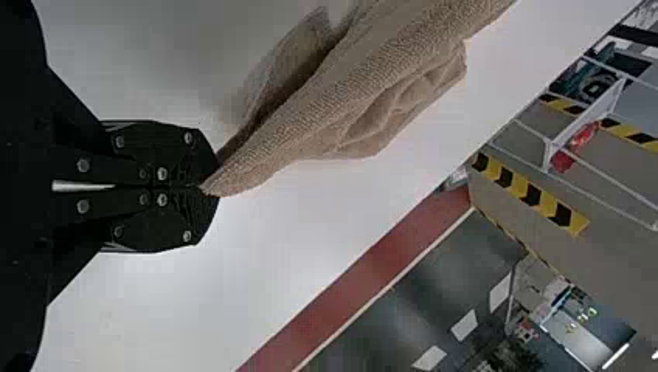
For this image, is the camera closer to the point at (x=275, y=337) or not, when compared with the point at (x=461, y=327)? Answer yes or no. yes
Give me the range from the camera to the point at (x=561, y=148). 1.70 meters
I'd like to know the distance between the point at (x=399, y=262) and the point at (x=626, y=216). 1.56 meters
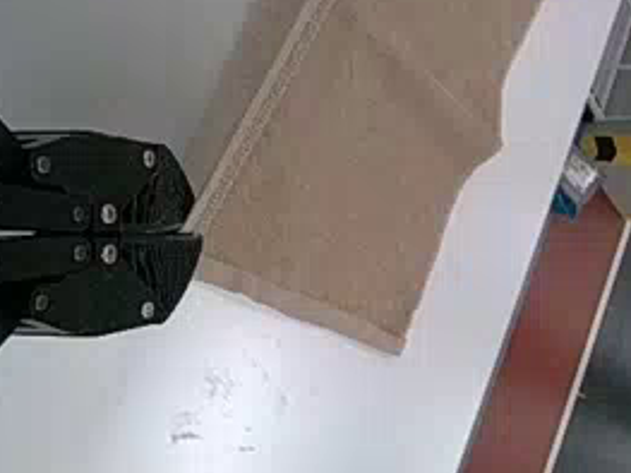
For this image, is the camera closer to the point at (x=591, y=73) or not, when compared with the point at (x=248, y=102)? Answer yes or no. no
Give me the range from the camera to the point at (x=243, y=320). 0.33 meters
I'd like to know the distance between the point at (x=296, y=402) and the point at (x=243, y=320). 0.08 meters
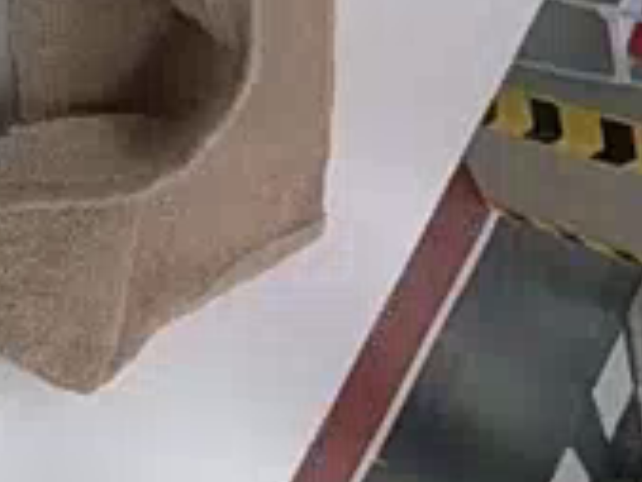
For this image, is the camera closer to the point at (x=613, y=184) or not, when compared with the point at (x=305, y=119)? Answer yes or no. no
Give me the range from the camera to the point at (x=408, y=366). 3.09 meters
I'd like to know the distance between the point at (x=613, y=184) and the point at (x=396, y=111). 2.10 meters
